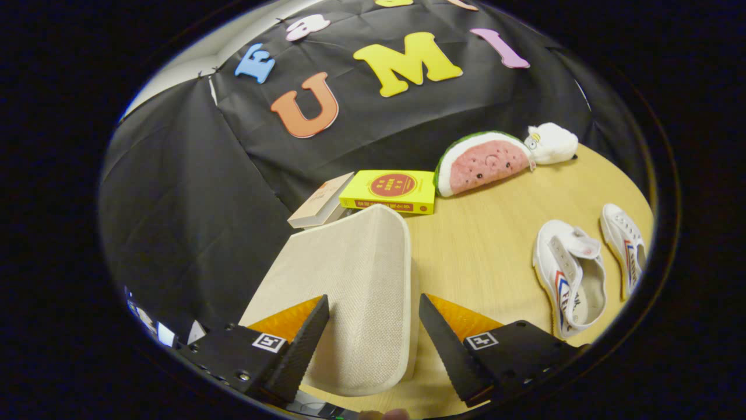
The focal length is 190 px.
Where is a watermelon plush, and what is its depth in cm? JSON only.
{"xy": [482, 161], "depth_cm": 40.6}
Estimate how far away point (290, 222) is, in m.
0.601
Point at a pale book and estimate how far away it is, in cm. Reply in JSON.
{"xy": [320, 201], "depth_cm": 57.8}
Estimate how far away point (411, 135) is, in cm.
67.0
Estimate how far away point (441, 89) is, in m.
0.526
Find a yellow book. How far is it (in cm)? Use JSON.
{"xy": [389, 191], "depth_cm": 51.5}
